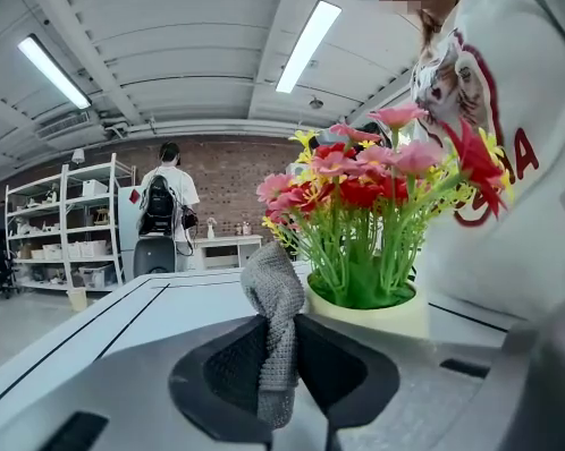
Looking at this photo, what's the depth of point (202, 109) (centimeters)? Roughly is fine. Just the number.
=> 246
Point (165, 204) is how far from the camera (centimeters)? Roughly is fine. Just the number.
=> 112
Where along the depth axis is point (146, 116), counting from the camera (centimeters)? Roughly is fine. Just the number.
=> 223
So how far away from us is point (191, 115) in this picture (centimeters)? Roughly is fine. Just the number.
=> 254
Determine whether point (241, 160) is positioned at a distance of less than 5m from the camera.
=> yes
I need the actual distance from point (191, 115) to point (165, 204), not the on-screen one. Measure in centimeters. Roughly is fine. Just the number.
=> 243
